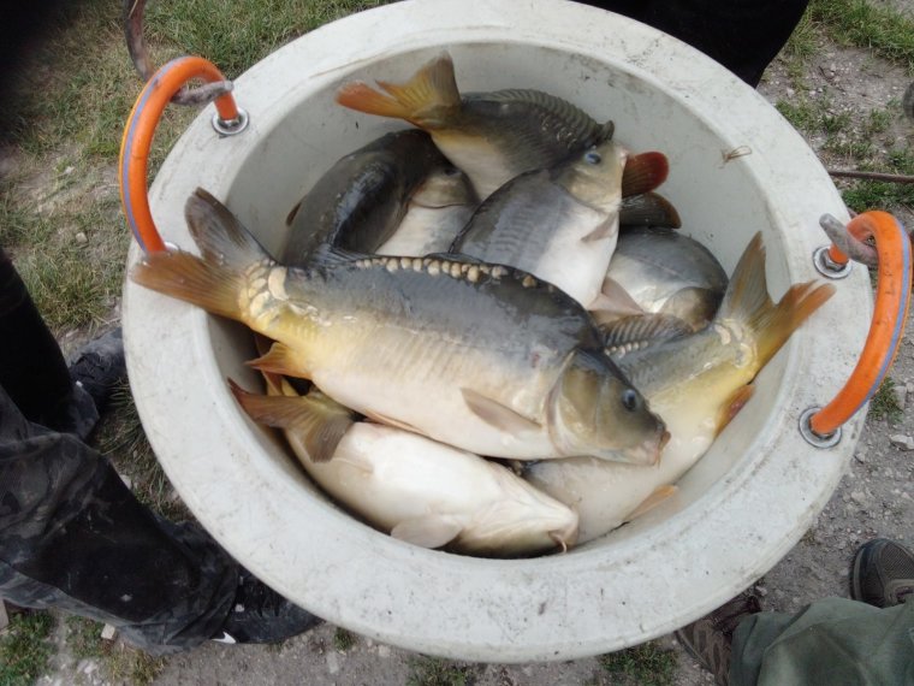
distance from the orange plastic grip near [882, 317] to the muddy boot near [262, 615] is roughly 80 centimeters
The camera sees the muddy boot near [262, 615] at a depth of 126 centimeters.
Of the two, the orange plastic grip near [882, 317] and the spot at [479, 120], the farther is the spot at [479, 120].
